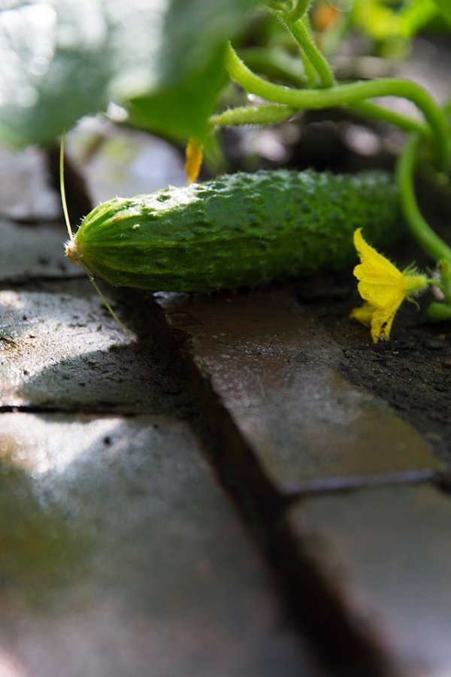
Of the cucumber at pixel (235,230) and the brick at pixel (295,394), the more remote from the camera is the cucumber.
Comparing how far point (345,237) and point (138,573) are from the camera, the farther is point (345,237).
As far as I can tell, the yellow flower at pixel (381,288) is 0.311m from the camera.
The camera sees the fuzzy green stem at pixel (252,116) at a depth of 0.334m.
The range from the camera to point (269,396) is 0.277m.
